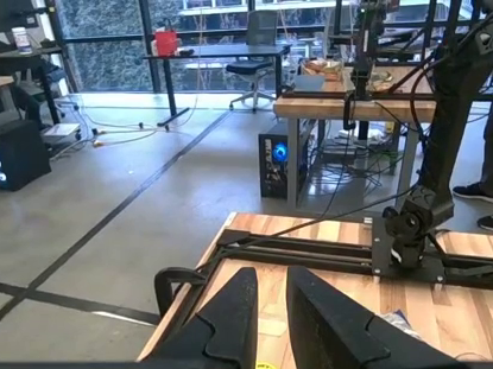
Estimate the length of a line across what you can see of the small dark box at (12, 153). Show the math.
Actual span ≈ 52.2 cm
Edges: (2, 126), (25, 184)
Apparent span = sqrt((25 - 2)^2 + (184 - 126)^2) = 62 px
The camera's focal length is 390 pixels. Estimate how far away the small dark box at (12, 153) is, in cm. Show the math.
Distance from the camera = focal length * actual span / apparent span = 390 * 52.2 / 62 = 328.4 cm
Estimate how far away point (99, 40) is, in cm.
511.3
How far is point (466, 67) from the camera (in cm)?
50.1
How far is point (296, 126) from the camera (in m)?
2.006
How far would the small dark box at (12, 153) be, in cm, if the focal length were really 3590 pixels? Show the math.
Distance from the camera = focal length * actual span / apparent span = 3590 * 52.2 / 62 = 3022.5 cm
